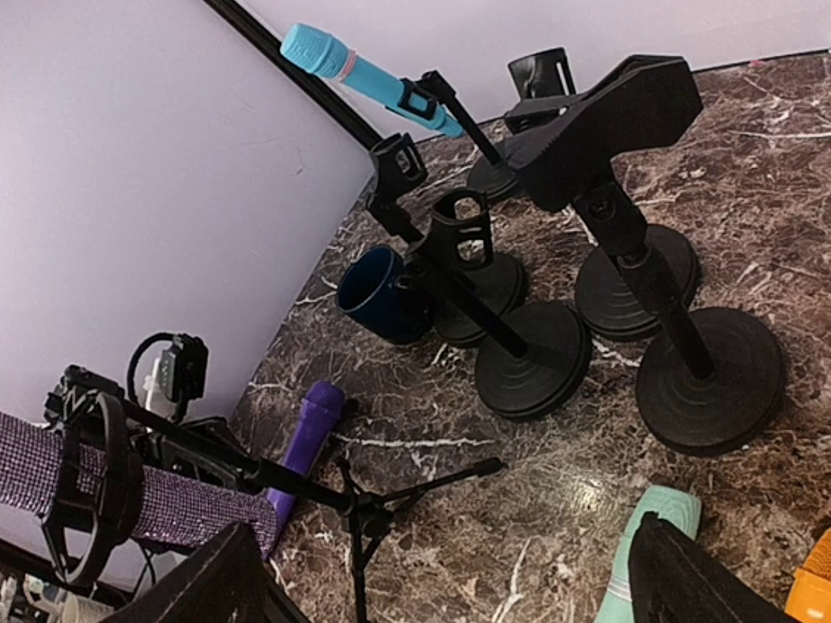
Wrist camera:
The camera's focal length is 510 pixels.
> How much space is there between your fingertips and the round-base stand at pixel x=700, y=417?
0.259 m from the fingertips.
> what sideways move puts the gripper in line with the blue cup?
From here, 0.076 m to the left.
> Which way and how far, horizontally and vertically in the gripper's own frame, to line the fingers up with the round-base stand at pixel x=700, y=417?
You'd move 0.163 m to the right and 0.109 m down.
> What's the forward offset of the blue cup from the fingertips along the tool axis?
0.397 m.
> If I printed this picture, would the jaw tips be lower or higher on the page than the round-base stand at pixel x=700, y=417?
In the picture, the jaw tips appear lower than the round-base stand at pixel x=700, y=417.
